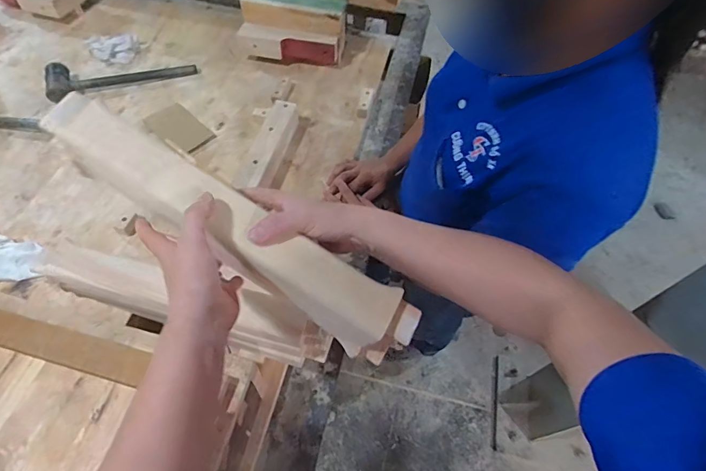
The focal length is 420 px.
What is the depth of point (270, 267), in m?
0.38
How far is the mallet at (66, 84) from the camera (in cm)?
98.5
